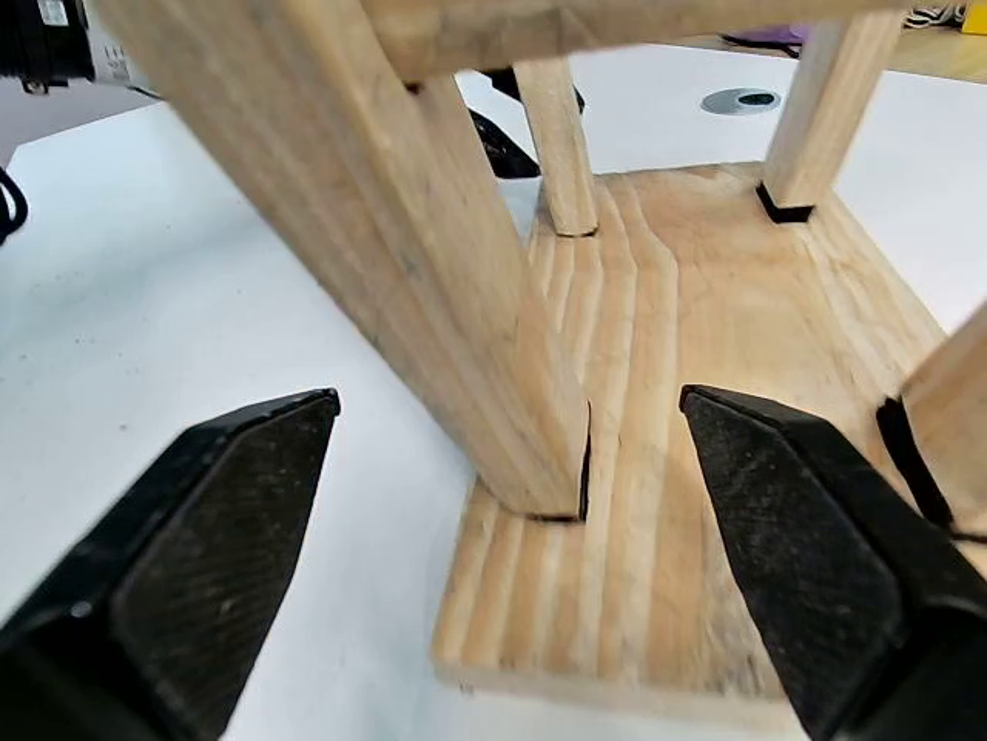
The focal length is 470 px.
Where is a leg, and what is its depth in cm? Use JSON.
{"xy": [543, 81], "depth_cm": 19.9}
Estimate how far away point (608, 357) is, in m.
0.17
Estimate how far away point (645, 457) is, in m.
0.13
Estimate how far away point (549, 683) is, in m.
0.11
